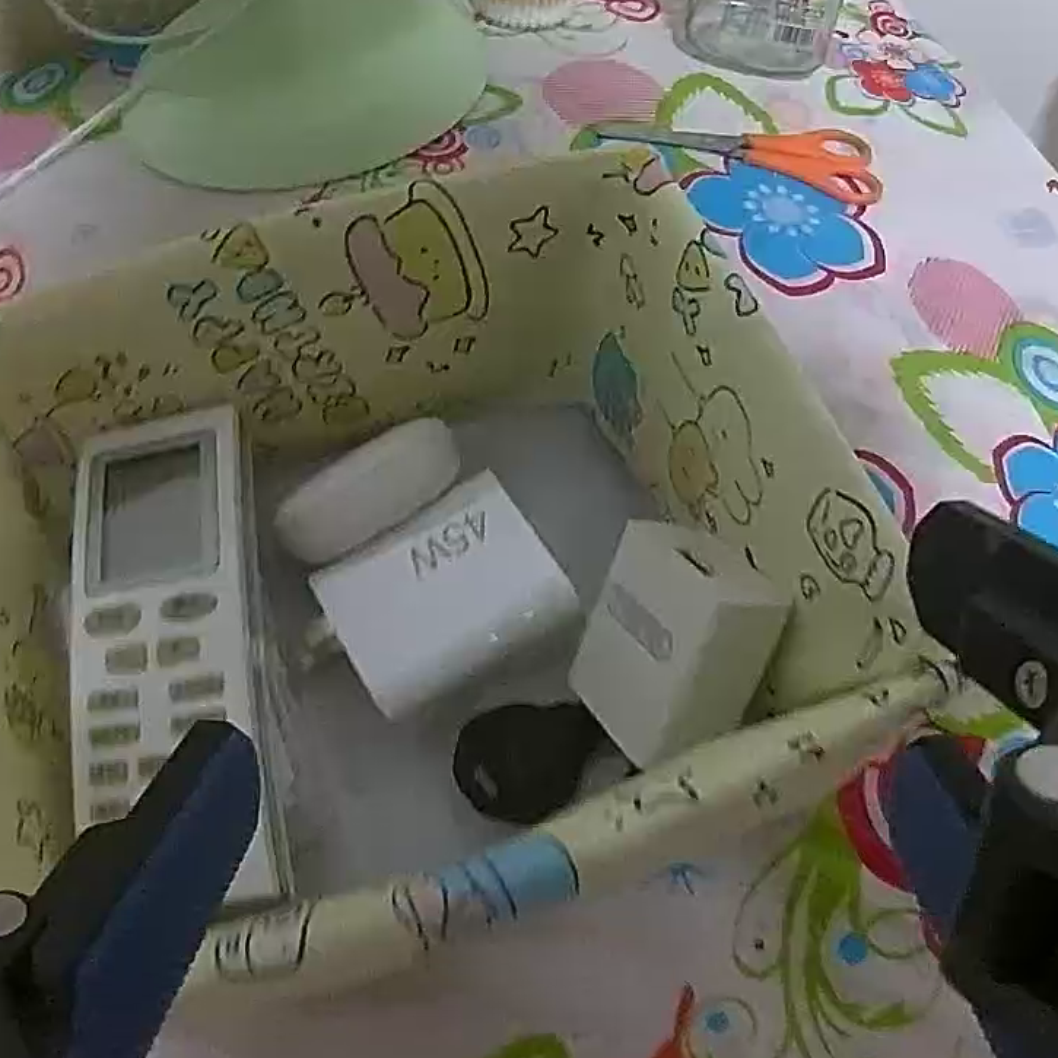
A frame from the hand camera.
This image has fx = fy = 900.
- In image coordinates, is the white oval case at x=368, y=485 located right or left of the white remote?
= right
- Tell me if the white remote is up or down from the yellow cartoon-print storage box at x=324, y=331 in this photo.
= down
- which way does the white remote need to move to get to the yellow cartoon-print storage box at x=324, y=331? left or right?
= right
- In the wrist camera image, does the white cube charger need to be moved right or left to be at the yellow cartoon-print storage box at x=324, y=331?
= left
